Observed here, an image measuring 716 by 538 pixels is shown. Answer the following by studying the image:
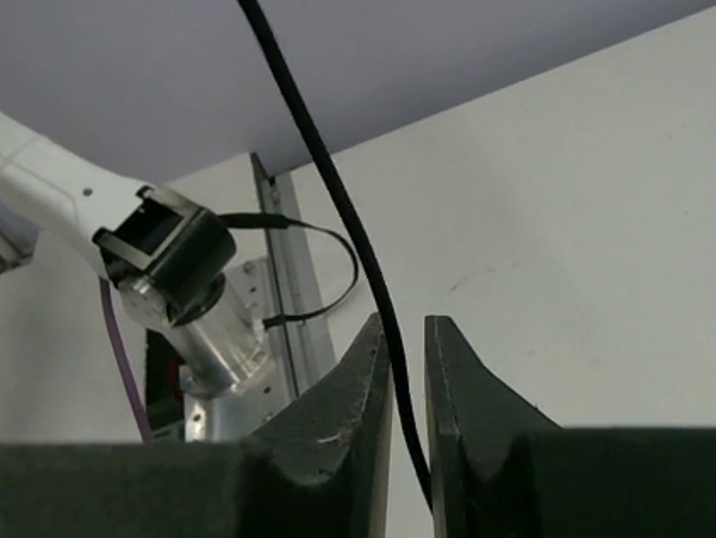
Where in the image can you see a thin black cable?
(275, 65)

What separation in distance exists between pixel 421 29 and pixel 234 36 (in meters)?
0.20

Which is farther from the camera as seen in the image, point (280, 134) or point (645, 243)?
point (280, 134)

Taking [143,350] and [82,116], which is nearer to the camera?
[143,350]

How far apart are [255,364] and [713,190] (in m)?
0.41

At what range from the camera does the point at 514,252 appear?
576mm

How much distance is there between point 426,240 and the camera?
2.030ft

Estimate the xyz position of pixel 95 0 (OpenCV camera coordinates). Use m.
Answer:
(-0.253, -0.260, 0.649)

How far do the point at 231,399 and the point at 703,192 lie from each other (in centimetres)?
43.1

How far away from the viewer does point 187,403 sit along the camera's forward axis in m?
0.56

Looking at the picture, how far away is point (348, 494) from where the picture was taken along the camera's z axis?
0.07 m

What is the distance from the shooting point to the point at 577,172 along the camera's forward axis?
0.62 m

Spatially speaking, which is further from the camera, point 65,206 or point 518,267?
point 518,267

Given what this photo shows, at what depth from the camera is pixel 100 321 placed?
681 mm

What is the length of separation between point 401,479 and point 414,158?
0.36 m

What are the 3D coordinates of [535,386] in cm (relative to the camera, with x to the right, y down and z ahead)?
(12.9, 8.5, 48.1)

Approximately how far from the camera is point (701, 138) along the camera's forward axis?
23.42 inches

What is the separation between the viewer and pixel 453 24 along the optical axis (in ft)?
2.40
